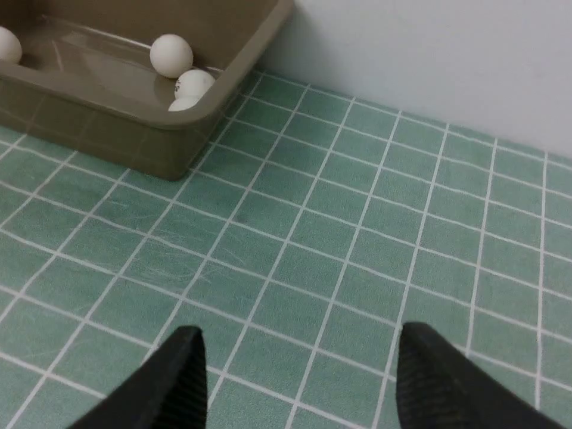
Q: What's the camera's distance to pixel (304, 266)?
a. 26.5 in
b. 15.6 in
A: b. 15.6 in
Q: Estimate depth: pixel (422, 375).
a. 4.0 in
b. 7.8 in
A: a. 4.0 in
Q: From the camera's point of view, is pixel (92, 204) or pixel (466, 162) farther away?
a. pixel (466, 162)
b. pixel (92, 204)
A: a. pixel (466, 162)
Q: Can you tell how far pixel (28, 199) is from the camera?
a. 23.9 in
b. 16.1 in
A: b. 16.1 in
Q: How far away does pixel (392, 242) sit from the point where this was shot?
a. 32.0 in
b. 16.7 in
A: b. 16.7 in
Q: Depth reading at pixel (540, 56)?
a. 18.5 in
b. 12.9 in
c. 9.0 in
A: a. 18.5 in
